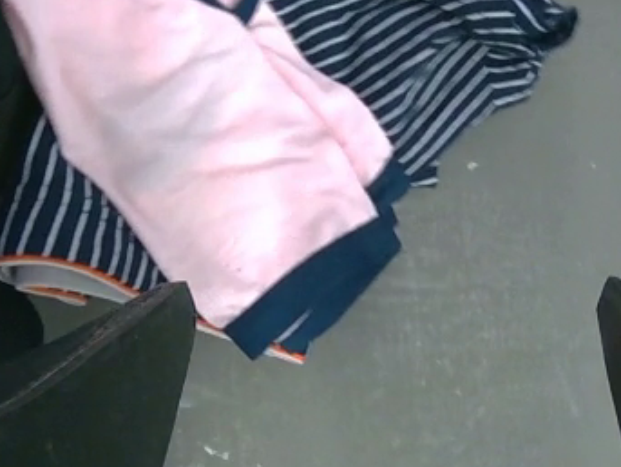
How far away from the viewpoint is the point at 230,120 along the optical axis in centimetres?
24.5

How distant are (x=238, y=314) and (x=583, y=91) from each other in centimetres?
18.9

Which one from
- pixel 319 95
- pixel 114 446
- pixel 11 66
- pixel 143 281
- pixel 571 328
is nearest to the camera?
pixel 114 446

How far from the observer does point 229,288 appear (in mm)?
249

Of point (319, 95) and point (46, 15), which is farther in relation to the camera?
point (319, 95)

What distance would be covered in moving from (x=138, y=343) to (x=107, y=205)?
0.118 metres

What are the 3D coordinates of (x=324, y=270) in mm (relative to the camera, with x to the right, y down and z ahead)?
(6, 13, 256)

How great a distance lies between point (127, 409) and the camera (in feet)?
0.390

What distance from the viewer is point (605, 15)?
0.316 metres

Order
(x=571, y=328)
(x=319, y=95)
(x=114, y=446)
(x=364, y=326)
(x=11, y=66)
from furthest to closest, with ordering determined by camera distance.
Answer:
(x=571, y=328)
(x=364, y=326)
(x=319, y=95)
(x=11, y=66)
(x=114, y=446)

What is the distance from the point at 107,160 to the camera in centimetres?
23.2

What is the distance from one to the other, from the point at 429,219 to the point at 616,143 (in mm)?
103

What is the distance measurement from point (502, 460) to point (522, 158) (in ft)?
0.441

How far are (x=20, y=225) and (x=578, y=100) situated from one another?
23.7 cm

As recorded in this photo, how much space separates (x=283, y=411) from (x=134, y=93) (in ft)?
0.439

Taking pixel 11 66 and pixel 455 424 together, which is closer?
pixel 11 66

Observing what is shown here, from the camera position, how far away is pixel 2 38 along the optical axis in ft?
0.662

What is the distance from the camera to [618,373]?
5.19 inches

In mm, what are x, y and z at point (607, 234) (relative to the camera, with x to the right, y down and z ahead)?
(139, 1, 319)

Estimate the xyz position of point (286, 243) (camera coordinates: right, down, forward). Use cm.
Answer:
(-0.8, 0.3, 25.4)

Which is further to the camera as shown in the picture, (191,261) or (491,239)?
(491,239)

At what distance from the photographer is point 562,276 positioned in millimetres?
314

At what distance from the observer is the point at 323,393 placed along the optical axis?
0.943ft
